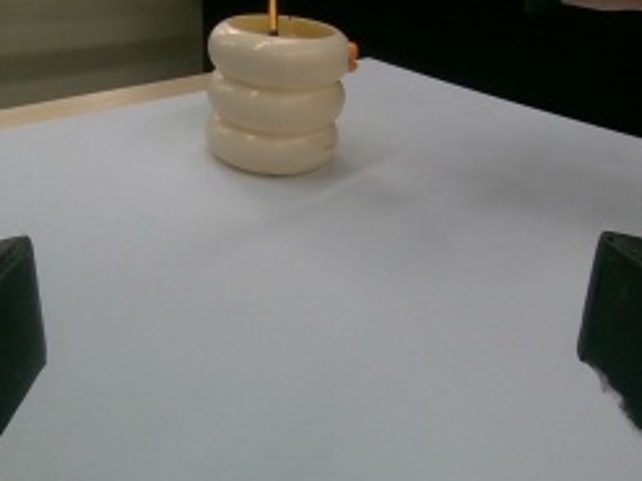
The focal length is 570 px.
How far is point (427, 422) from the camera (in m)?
0.228
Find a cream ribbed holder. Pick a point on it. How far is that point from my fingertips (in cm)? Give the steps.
Where the fingertips would meet: at (303, 256), depth ≈ 11.4 cm
Cream ribbed holder: at (276, 87), depth ≈ 37.7 cm
Ahead = object depth - fingertip depth = 37.7 - 11.4 = 26.3 cm
Right of the fingertips ≈ 0.5 cm
Down from the fingertips ≈ -9.6 cm
Total distance = sqrt(ahead^2 + right^2 + down^2) = sqrt(26.3^2 + 0.5^2 + (-9.6)^2) = 28.0 cm
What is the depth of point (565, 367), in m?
0.262
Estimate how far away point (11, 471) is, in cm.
19.3
